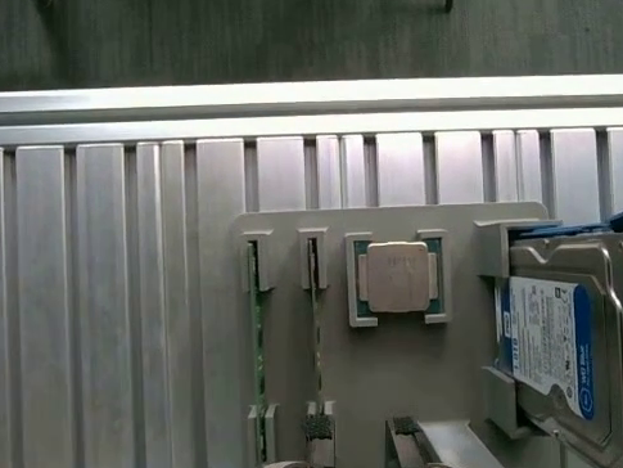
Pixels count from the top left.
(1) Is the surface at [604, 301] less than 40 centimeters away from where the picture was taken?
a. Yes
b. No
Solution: a. Yes
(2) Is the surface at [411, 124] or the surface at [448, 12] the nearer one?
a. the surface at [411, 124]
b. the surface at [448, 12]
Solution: a. the surface at [411, 124]
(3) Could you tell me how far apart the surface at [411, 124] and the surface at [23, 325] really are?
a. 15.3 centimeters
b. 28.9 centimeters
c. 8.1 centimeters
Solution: b. 28.9 centimeters
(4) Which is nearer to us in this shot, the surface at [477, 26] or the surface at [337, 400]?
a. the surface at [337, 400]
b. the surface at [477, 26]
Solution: a. the surface at [337, 400]
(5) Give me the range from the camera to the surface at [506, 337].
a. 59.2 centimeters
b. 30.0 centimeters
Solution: b. 30.0 centimeters
